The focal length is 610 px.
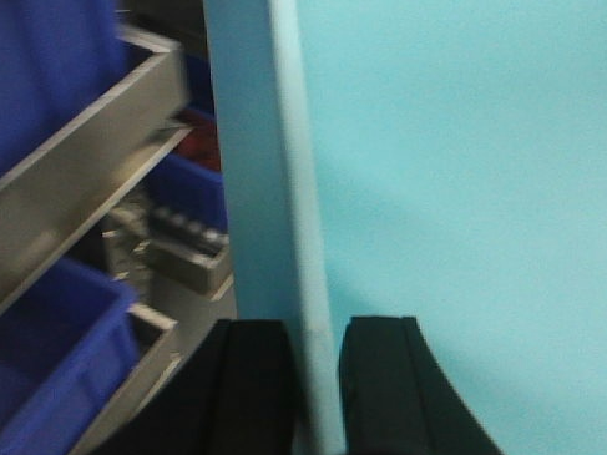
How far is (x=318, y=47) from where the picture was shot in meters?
0.21

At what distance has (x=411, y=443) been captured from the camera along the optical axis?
0.08m

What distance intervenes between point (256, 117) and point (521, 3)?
0.495 ft

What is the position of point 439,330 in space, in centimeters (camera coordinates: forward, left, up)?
(19.3, -4.2, -3.2)

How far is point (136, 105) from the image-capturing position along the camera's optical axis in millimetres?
523

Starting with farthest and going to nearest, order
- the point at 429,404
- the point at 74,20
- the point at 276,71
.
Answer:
1. the point at 74,20
2. the point at 276,71
3. the point at 429,404

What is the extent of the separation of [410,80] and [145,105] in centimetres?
37.0

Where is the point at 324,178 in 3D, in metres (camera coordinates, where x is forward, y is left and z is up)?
(0.205, -0.007, 0.016)

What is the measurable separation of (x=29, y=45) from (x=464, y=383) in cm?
38.0

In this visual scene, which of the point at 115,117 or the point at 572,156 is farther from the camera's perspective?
the point at 115,117

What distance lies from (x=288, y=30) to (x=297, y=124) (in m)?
0.02

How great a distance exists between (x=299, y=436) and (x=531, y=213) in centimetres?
14.3

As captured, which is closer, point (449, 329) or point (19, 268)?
point (449, 329)

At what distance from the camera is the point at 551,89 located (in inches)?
8.97

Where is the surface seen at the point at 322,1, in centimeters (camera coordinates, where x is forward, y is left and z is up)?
(21.1, -0.7, 7.9)

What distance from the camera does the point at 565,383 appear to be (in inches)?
8.15

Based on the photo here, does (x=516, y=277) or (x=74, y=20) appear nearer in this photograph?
(x=516, y=277)

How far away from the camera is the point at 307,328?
0.349 ft

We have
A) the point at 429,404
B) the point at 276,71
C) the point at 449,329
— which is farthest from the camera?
the point at 449,329

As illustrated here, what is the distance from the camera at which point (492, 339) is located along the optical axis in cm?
20.1

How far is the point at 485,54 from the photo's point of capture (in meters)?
0.22

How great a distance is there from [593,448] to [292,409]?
5.82 inches

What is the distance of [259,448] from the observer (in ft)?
0.26
